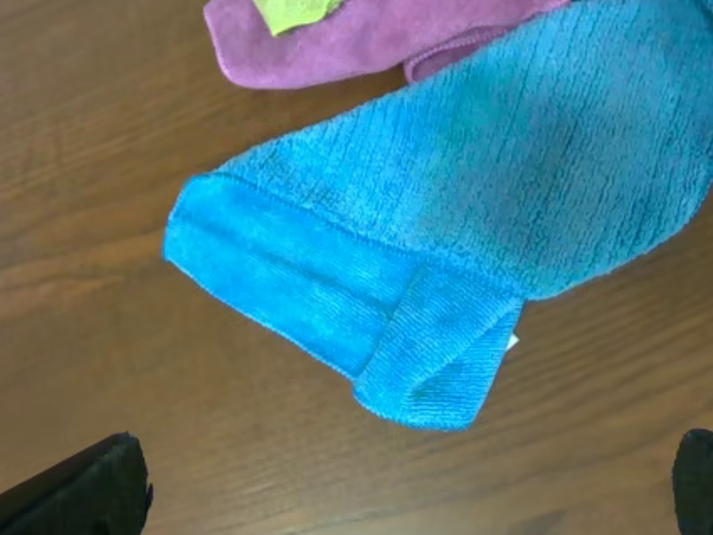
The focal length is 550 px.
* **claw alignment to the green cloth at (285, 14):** 6 cm to the left, 8 cm up
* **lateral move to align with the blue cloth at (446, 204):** 2 cm to the right
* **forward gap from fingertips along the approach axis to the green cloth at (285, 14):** 23 cm
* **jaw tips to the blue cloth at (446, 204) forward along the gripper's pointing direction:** 18 cm
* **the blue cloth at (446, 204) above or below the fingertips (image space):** above
